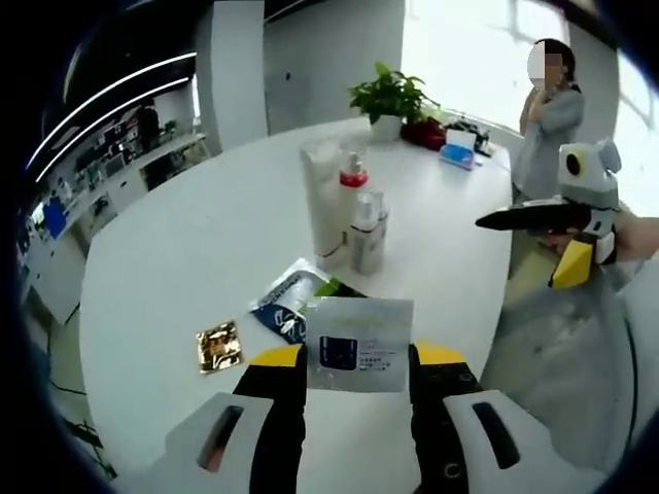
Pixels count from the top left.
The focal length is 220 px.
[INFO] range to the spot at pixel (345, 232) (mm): 305
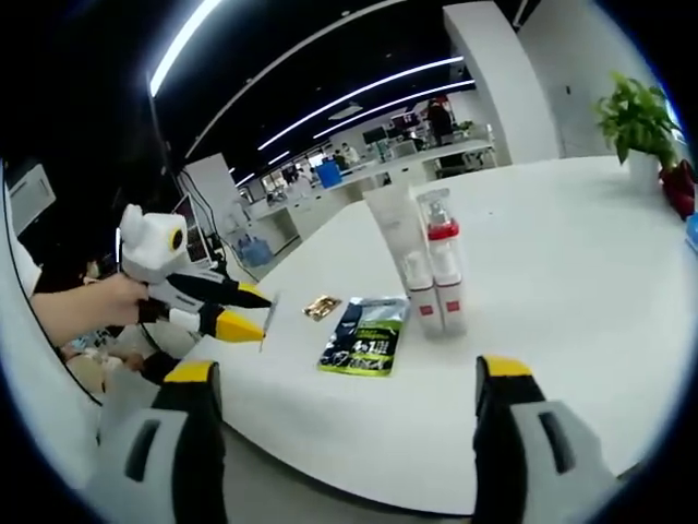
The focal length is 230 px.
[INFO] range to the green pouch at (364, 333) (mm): 324
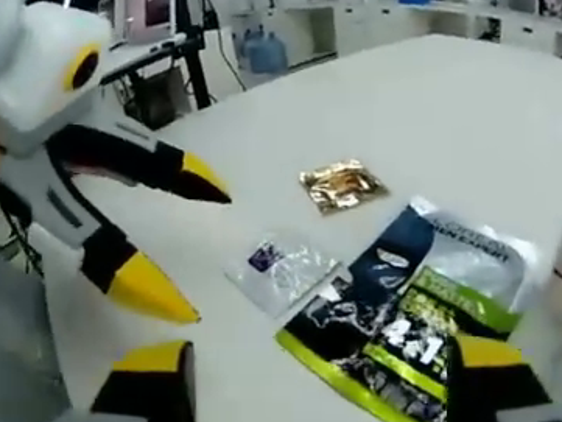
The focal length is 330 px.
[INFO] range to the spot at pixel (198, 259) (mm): 248
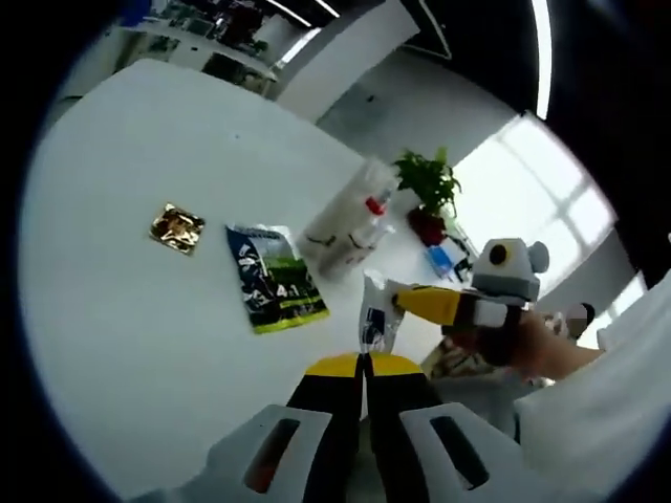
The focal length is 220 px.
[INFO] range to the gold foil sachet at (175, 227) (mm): 193
